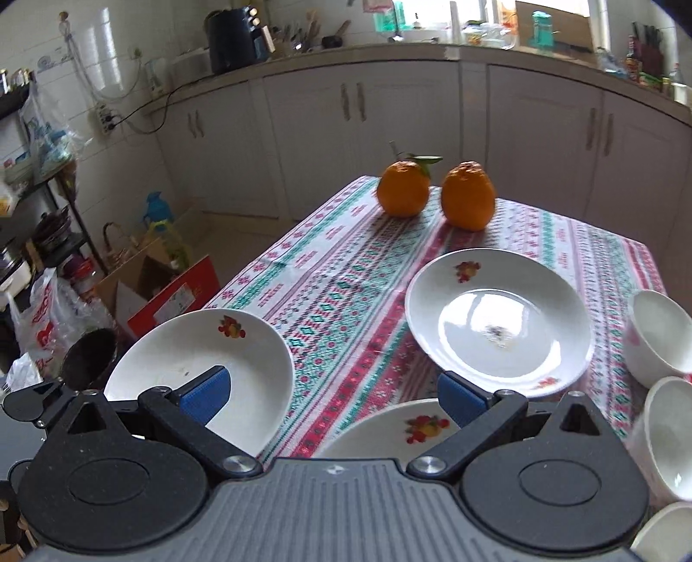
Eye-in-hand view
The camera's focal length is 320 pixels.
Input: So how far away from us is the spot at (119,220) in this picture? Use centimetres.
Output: about 144.3 cm
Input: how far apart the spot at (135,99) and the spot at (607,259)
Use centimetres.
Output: about 203.6 cm
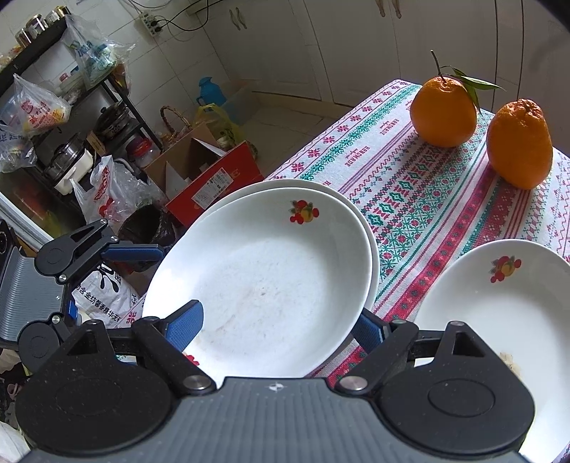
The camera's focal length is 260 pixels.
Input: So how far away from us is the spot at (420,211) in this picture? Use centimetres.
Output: about 21.9 cm
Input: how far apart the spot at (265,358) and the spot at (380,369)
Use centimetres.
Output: about 10.3 cm
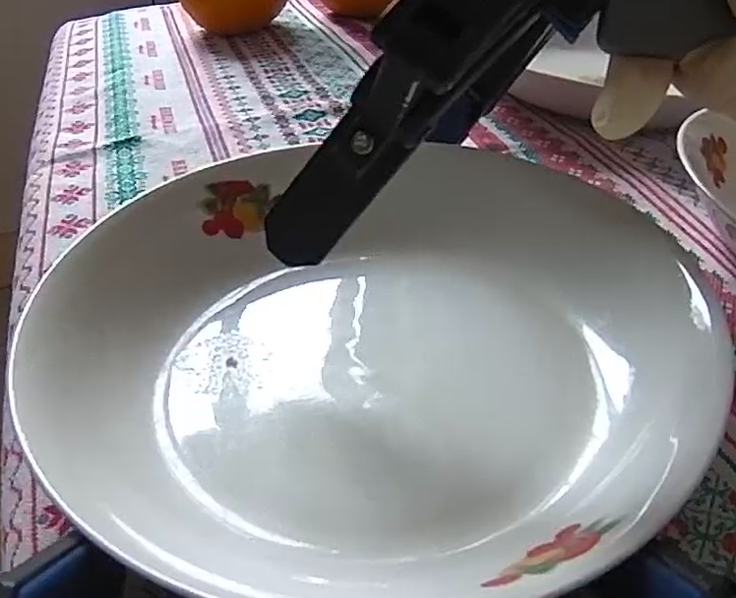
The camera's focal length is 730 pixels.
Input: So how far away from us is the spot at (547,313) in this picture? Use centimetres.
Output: about 21.3 cm
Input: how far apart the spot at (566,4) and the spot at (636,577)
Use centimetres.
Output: about 13.8 cm
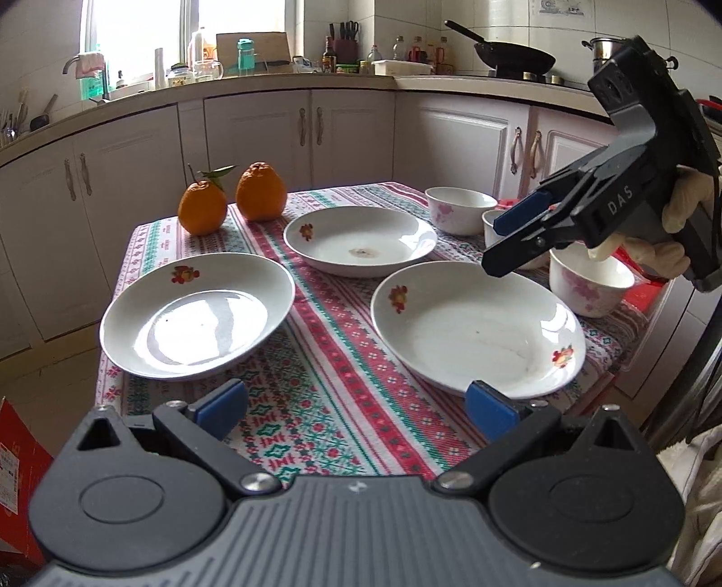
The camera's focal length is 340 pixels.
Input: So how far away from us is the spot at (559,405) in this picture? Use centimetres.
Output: about 21.5 cm
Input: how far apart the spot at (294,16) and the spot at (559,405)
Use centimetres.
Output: about 193.2 cm
